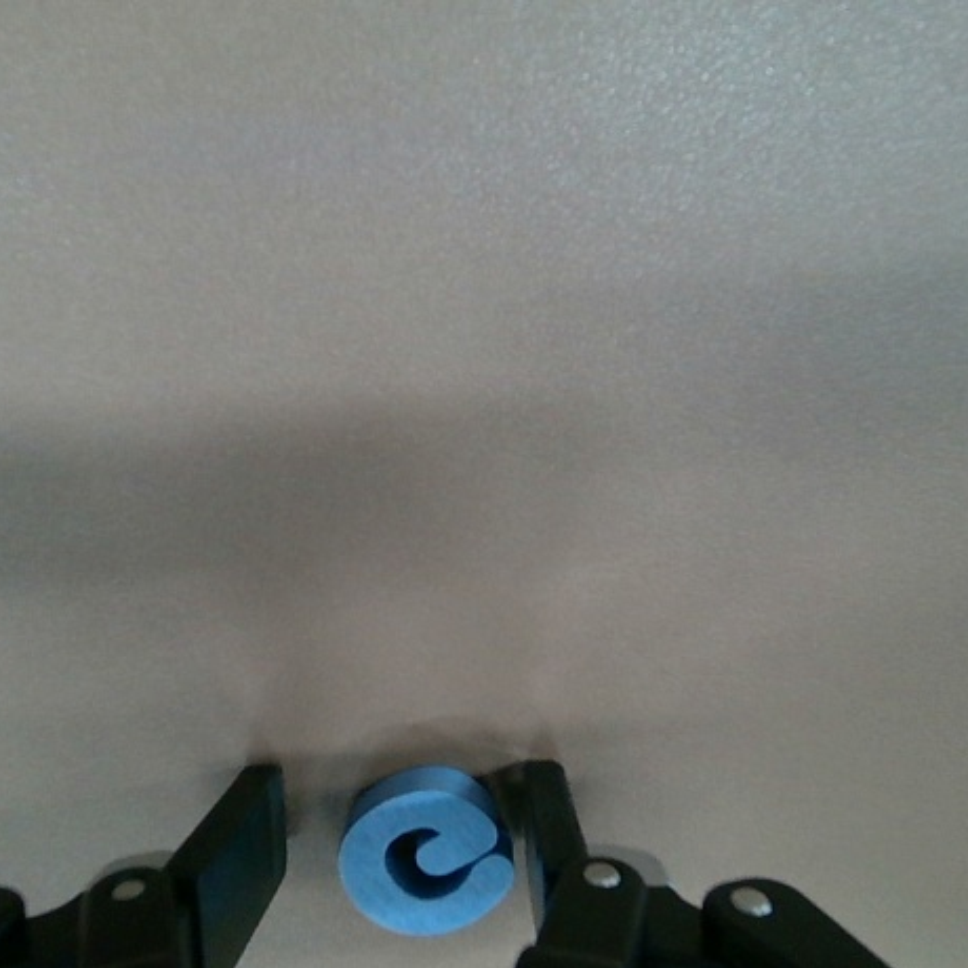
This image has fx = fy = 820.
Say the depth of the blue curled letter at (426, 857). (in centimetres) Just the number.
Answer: 14.8
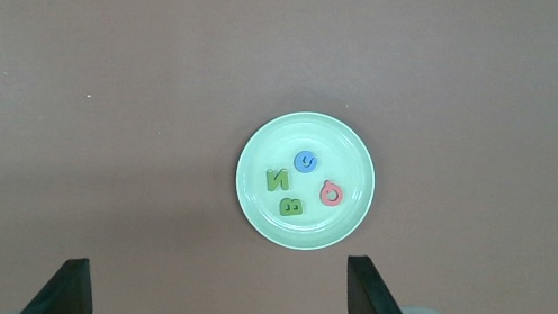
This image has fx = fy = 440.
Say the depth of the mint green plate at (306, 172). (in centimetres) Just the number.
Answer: 64.6
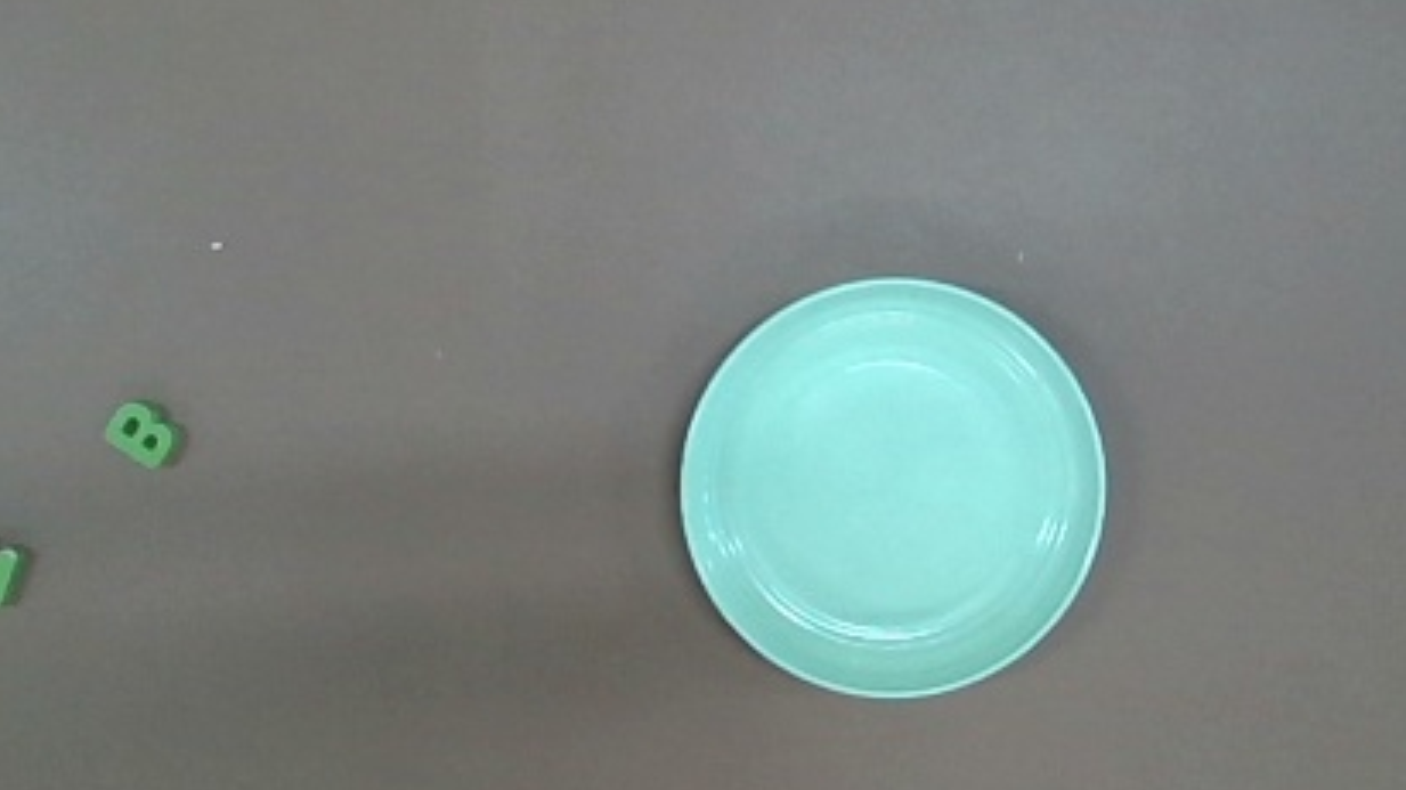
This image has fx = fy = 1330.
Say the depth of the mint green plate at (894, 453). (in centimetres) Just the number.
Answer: 64.0
